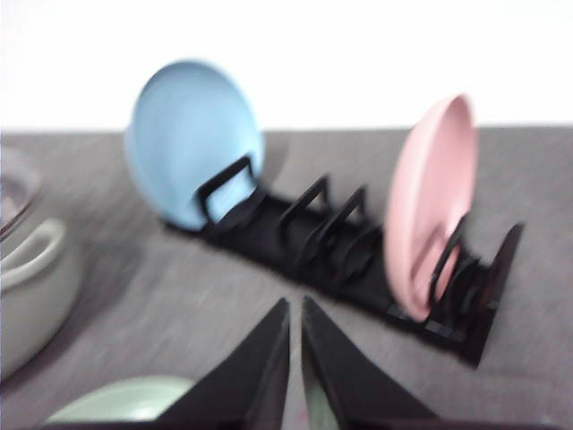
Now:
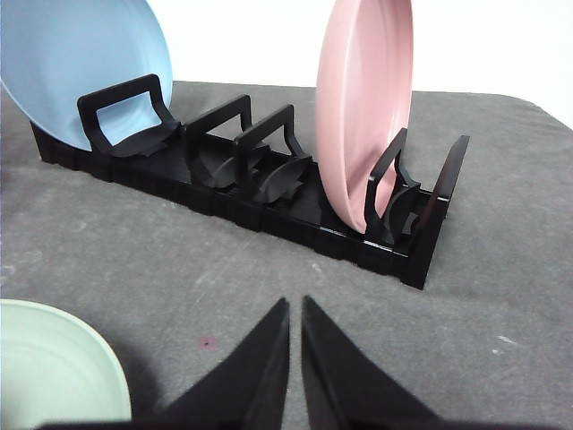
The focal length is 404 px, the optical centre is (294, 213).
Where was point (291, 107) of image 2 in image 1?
[365, 188]
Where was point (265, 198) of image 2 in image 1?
[342, 277]
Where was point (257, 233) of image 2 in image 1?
[336, 305]
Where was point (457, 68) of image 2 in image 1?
[526, 104]
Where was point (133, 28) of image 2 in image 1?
[228, 115]
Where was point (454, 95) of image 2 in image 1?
[522, 130]
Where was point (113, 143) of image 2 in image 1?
[218, 221]
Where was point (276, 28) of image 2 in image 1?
[345, 80]
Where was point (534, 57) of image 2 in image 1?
out of view
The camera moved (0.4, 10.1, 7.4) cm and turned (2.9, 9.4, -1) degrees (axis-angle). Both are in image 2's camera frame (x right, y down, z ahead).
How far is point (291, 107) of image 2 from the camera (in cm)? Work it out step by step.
Match in image 1: (365, 188)
Lens distortion: small
Corrected for the turn = (365, 188) rotated by (-2.9, -9.4, 1) degrees = (298, 209)
Parallax in y = 209 − 107 = 102 px
Pixels from centre = 209 − 213 = -4 px
Depth = (focal length × move down − pixels from centre × move ahead) ÷ parallax = (404 × 10.1 − (-4) × 7.4) ÷ 102 = (4080.4 − (-29.6)) ÷ 102 = 4110 ÷ 102 = 40.3 cm
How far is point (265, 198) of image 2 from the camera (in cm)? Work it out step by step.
Match in image 1: (342, 277)
Lens distortion: small
Corrected for the turn = (342, 277) rotated by (-2.9, -9.4, 1) degrees = (274, 298)
Parallax in y = 298 − 198 = 100 px
Pixels from centre = 298 − 213 = 85 px
Depth = (focal length × move down − pixels from centre × move ahead) ÷ parallax = (404 × 10.1 − 85 × 7.4) ÷ 100 = (4080.4 − 629) ÷ 100 = 3451.4 ÷ 100 = 34.5 cm
